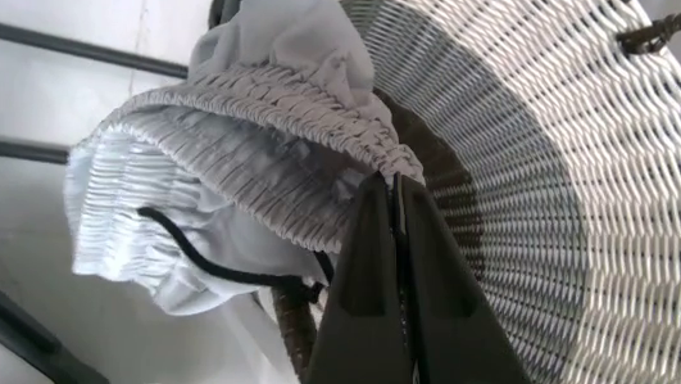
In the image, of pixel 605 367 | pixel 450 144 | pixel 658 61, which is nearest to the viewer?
pixel 658 61

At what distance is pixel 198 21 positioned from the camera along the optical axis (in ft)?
2.102

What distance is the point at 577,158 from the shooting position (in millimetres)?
394

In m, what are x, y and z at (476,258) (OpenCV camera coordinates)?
(0.189, 0.092, 0.566)

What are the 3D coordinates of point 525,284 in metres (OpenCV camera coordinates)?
(0.225, 0.112, 0.494)

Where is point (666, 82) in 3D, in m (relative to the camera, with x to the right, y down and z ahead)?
(0.236, -0.079, 0.289)

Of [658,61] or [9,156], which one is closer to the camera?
[658,61]

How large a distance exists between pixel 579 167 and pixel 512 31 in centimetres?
15.1

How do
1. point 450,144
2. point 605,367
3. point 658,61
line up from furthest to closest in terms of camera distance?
point 450,144
point 605,367
point 658,61

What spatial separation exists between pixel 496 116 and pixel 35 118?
0.570m

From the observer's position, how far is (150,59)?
1.990ft

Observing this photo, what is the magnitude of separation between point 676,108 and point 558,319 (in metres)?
0.251

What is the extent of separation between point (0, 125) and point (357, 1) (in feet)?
1.563

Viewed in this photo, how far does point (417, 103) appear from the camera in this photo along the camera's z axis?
0.500 meters

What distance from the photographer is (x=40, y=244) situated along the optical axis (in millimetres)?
534

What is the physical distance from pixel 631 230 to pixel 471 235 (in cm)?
22.0

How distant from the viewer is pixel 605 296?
40.3cm

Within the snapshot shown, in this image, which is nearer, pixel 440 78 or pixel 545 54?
pixel 545 54

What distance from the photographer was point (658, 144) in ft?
1.057

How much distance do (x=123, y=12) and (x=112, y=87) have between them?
0.115 meters

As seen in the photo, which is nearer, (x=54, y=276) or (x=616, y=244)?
(x=616, y=244)

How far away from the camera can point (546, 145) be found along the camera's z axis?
41.4 centimetres

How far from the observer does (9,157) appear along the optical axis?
1.740ft
